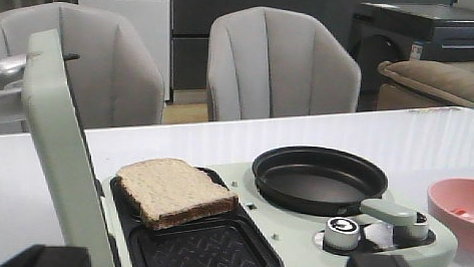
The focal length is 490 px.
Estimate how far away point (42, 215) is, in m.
0.638
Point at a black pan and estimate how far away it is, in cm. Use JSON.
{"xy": [314, 181], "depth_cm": 64.1}
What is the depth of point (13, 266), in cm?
9.1
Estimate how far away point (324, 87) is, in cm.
146.0
